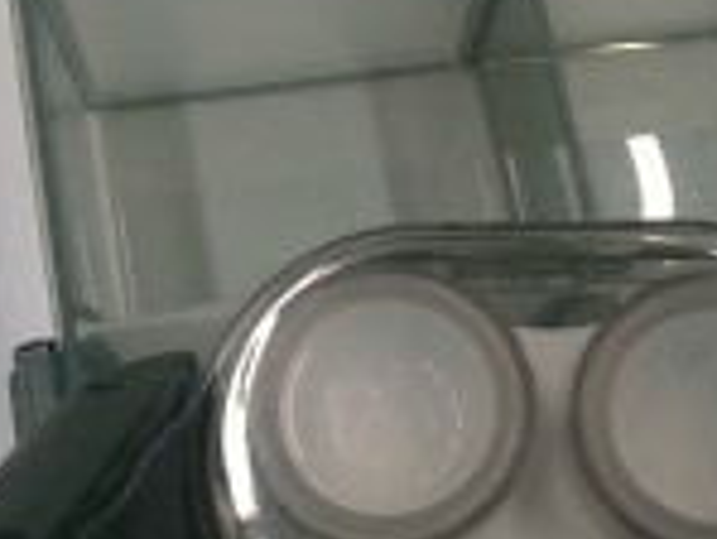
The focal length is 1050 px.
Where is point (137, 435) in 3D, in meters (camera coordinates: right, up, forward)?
(-0.017, -0.013, 0.080)

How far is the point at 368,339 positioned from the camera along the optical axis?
84mm

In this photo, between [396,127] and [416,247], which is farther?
[396,127]

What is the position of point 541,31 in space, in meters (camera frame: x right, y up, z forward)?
(0.024, 0.031, 0.136)

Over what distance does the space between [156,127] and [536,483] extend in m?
0.110

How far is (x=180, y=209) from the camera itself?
6.64 inches

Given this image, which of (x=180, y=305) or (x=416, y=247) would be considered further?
(x=180, y=305)

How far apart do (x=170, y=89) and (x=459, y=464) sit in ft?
0.352

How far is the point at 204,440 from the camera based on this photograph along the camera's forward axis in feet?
0.281

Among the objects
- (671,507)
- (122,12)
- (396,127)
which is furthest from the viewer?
(396,127)

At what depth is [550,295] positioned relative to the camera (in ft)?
0.276

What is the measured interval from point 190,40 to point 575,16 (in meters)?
0.061

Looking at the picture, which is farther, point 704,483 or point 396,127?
point 396,127

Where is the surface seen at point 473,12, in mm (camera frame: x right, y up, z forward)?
(18, 39, 162)

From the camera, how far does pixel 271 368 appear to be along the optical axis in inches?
3.32

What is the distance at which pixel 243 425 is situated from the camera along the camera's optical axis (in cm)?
8.5

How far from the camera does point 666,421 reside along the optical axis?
79mm

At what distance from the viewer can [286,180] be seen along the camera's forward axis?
17.1 cm

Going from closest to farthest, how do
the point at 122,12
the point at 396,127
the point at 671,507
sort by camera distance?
the point at 671,507
the point at 122,12
the point at 396,127

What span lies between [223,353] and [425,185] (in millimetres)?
90

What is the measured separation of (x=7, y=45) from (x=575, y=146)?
9.7 centimetres

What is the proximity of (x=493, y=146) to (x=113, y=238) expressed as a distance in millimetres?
62

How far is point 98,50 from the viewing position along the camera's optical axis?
15.6cm
